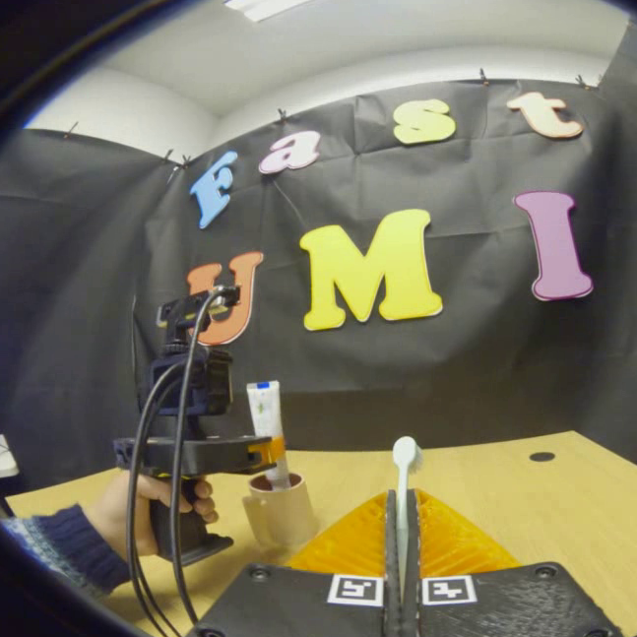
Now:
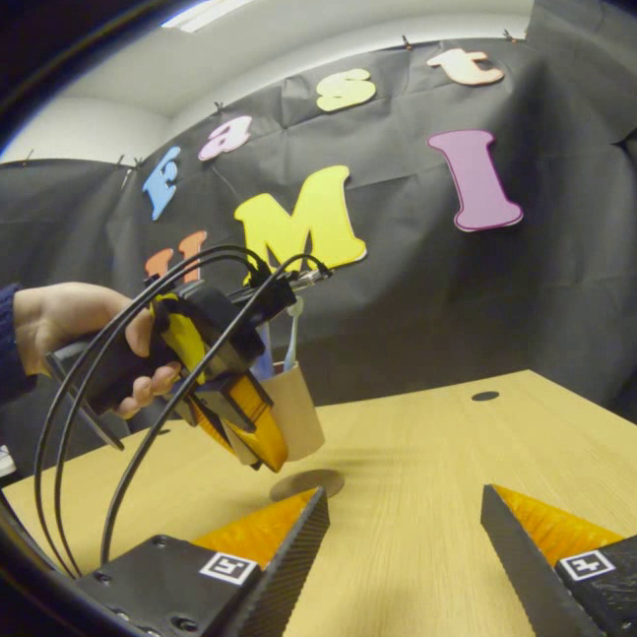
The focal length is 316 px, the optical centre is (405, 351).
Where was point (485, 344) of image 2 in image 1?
[541, 406]
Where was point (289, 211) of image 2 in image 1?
[363, 250]
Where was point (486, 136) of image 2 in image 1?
[568, 200]
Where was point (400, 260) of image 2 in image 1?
[475, 322]
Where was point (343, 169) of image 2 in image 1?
[423, 215]
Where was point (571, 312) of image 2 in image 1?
[620, 382]
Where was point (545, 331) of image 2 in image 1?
[595, 397]
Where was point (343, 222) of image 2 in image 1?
[420, 272]
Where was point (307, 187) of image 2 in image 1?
[384, 228]
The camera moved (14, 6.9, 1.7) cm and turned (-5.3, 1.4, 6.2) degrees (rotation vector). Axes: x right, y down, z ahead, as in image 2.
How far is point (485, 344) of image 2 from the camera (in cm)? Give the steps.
In image 1: (541, 406)
Lens distortion: too large to triangulate
Depth ≈ 70.6 cm
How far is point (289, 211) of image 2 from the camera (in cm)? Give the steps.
In image 1: (363, 250)
Lens distortion: too large to triangulate
Depth ≈ 71.1 cm
